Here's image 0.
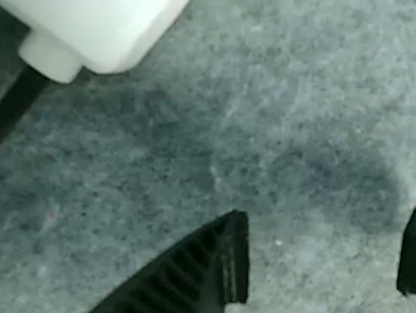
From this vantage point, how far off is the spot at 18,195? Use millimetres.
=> approx. 141 mm
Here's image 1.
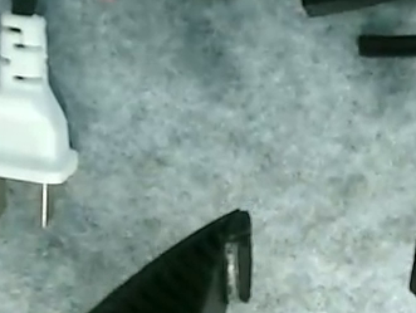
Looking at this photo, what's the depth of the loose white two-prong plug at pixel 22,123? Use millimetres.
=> approx. 142 mm
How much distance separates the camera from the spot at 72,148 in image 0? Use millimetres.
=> approx. 137 mm
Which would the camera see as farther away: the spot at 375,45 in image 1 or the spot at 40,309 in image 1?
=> the spot at 40,309 in image 1
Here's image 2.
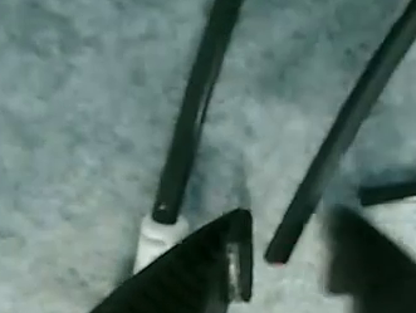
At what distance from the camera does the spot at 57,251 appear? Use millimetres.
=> approx. 132 mm
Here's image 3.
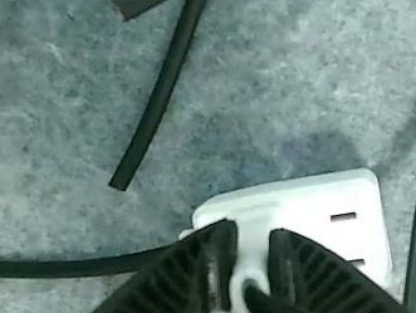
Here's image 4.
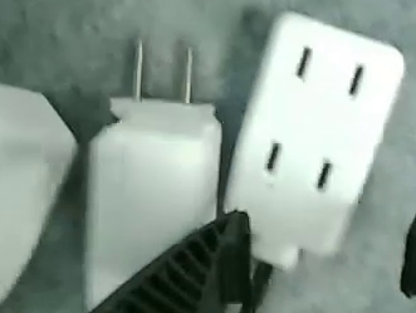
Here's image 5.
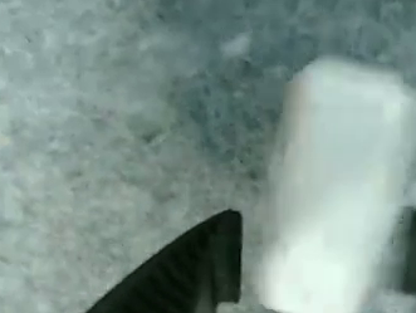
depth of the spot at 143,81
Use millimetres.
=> approx. 129 mm
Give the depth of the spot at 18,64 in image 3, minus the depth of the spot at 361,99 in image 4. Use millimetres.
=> 20 mm
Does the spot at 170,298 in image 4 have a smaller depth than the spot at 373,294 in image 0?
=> yes
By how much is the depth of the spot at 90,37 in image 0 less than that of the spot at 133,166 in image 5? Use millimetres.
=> 23 mm
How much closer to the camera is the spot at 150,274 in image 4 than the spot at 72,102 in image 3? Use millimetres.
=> 36 mm
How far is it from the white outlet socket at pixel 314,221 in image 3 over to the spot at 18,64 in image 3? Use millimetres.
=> approx. 78 mm
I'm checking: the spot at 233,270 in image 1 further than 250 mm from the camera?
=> no
